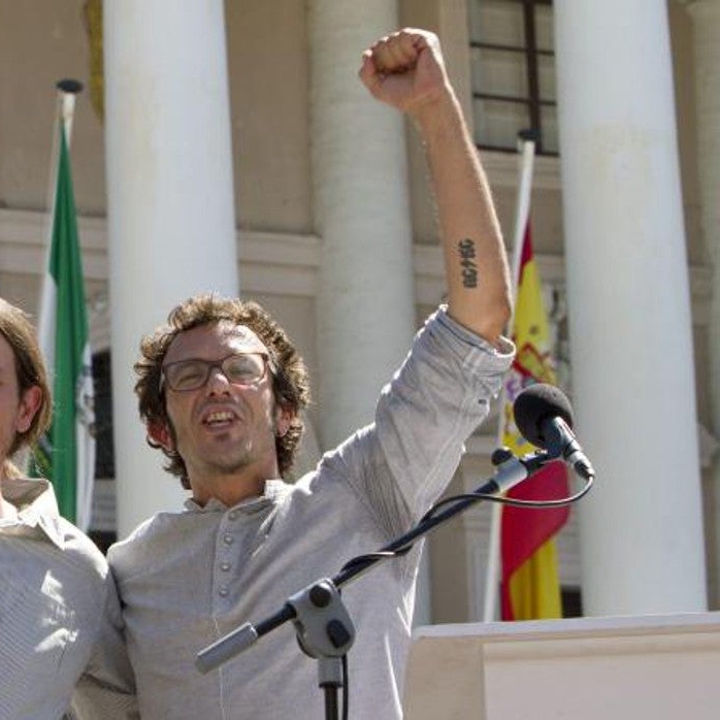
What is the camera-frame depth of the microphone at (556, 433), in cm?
485.5
